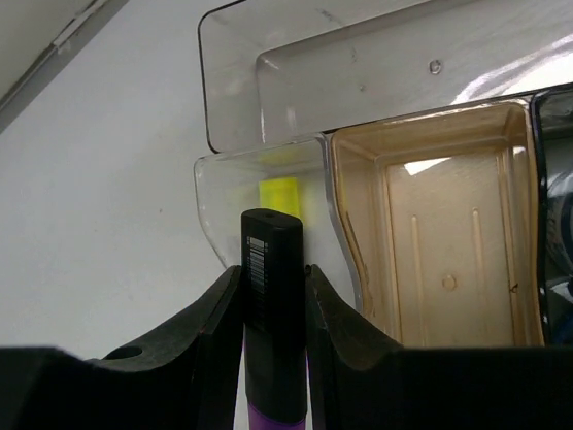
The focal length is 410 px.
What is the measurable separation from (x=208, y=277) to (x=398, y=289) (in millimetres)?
136

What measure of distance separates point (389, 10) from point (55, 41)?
0.306 meters

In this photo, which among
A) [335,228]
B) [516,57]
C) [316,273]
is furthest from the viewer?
[516,57]

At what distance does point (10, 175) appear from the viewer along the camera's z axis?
400mm

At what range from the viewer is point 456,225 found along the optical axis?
0.221 meters

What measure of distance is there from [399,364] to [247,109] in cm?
25.4

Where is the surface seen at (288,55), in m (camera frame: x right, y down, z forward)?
(0.001, -0.102, 0.262)

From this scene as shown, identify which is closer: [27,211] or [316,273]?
[316,273]

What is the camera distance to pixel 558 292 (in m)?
0.189

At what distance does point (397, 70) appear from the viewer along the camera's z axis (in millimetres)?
232

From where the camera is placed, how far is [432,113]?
0.553 feet

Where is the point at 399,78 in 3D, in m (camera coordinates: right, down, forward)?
(0.064, -0.077, 0.232)

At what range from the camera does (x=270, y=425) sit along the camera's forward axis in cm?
13.9

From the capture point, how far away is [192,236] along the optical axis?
0.302m

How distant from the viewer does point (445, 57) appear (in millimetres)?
221

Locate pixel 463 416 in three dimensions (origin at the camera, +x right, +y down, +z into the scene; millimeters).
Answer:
(13, 15, 30)

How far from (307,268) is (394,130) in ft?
0.268

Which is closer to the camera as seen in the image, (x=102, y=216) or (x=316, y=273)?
(x=316, y=273)

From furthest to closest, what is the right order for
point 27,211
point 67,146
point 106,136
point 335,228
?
point 27,211, point 67,146, point 106,136, point 335,228

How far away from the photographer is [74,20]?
14.22 inches

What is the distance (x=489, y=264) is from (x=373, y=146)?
8.8 cm

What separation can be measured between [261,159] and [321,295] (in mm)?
139

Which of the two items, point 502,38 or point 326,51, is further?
point 326,51
